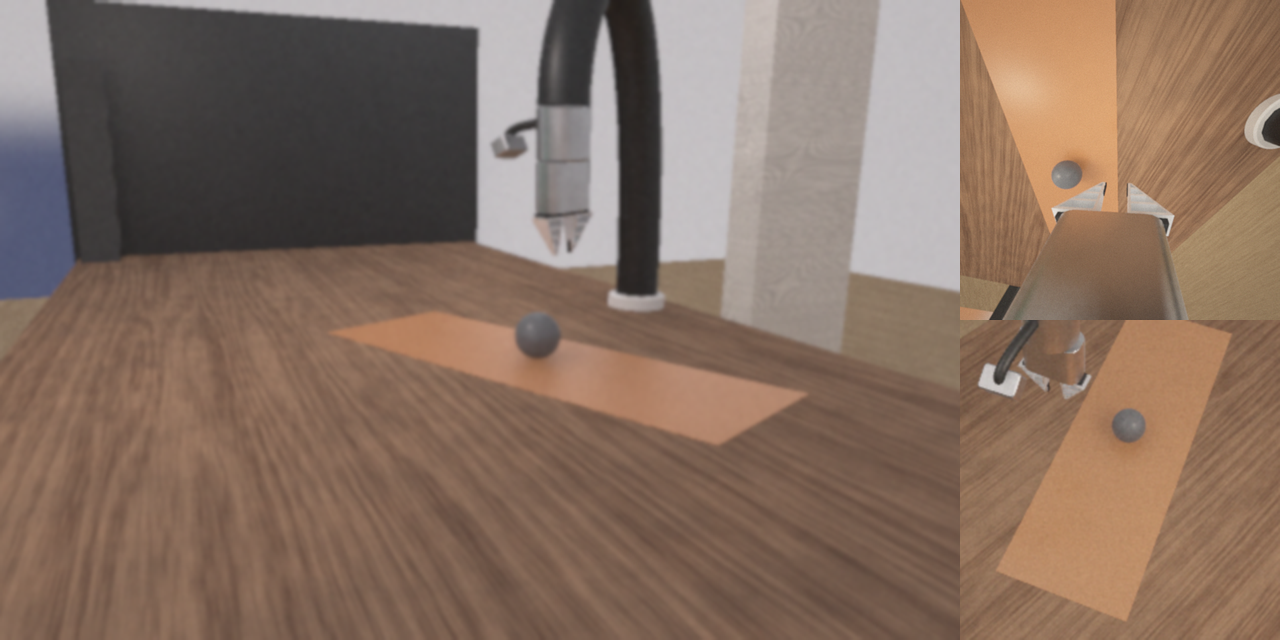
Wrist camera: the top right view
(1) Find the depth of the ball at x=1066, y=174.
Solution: 22.9 cm.
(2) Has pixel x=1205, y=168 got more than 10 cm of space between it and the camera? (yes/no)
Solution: Yes.
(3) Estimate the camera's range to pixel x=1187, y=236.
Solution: 37.9 cm.
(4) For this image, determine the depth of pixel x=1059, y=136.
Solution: 25.0 cm.
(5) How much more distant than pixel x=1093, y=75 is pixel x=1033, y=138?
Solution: 4.9 cm.
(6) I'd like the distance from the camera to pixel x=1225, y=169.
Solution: 27.6 cm.
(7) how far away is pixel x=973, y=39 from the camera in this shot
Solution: 18.8 cm.
